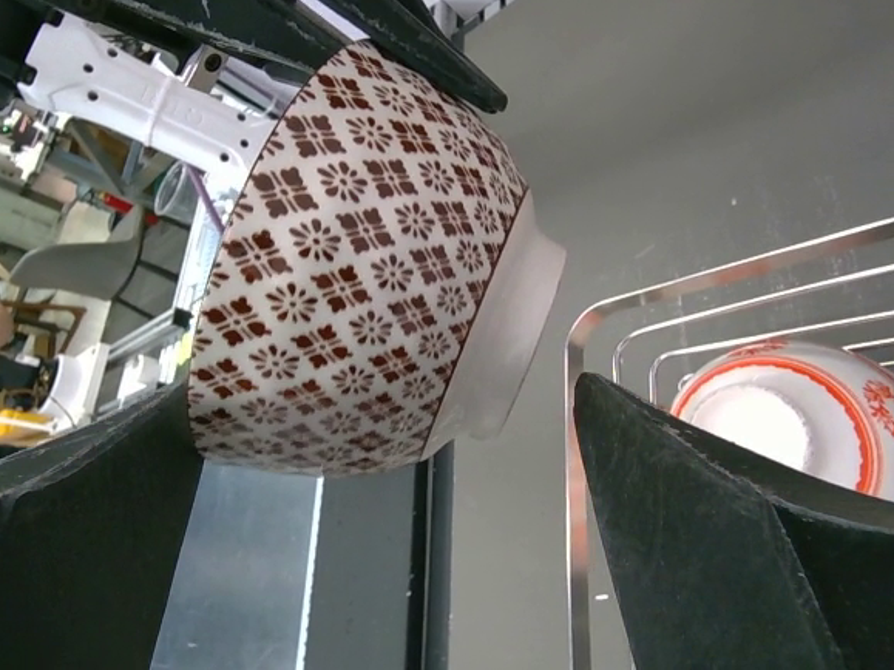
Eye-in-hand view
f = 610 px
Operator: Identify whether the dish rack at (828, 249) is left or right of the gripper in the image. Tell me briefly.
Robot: Right, that's it.
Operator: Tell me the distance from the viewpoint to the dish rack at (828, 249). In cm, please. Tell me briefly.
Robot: Roughly 22.8 cm from the viewpoint.
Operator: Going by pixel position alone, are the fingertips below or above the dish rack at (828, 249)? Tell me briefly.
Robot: In the picture, the fingertips are below the dish rack at (828, 249).
